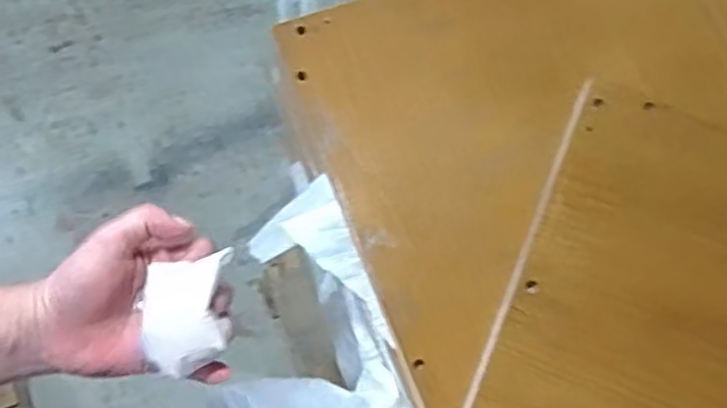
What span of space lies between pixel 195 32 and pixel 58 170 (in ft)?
1.22

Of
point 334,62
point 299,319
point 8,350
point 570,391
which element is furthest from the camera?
point 299,319

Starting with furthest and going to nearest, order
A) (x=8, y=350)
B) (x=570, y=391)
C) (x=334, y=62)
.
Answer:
(x=334, y=62), (x=570, y=391), (x=8, y=350)

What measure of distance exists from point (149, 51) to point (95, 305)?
3.505 feet

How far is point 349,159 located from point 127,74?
86.8 centimetres

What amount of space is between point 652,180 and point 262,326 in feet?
2.61

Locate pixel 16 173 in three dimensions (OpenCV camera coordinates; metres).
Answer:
(-0.634, -0.055, 1.324)

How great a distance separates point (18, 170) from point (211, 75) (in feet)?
1.29

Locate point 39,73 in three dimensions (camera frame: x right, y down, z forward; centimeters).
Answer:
(-60.8, -24.4, 135.8)

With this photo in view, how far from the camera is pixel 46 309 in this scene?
16.09 inches

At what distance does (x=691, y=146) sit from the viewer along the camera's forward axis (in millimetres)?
625

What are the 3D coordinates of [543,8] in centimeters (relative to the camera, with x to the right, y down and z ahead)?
(16.6, -18.0, 66.7)

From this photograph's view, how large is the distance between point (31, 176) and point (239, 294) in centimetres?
44.3

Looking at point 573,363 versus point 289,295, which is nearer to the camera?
point 573,363

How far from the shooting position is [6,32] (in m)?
1.38

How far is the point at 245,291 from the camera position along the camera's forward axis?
4.231ft

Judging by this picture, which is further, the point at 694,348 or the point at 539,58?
the point at 539,58

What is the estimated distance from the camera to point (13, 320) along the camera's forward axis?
0.40 metres

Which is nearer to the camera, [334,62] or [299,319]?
[334,62]

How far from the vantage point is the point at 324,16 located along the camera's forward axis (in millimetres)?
664

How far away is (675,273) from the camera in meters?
0.59

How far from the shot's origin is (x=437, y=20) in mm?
662

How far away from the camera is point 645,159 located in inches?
24.32
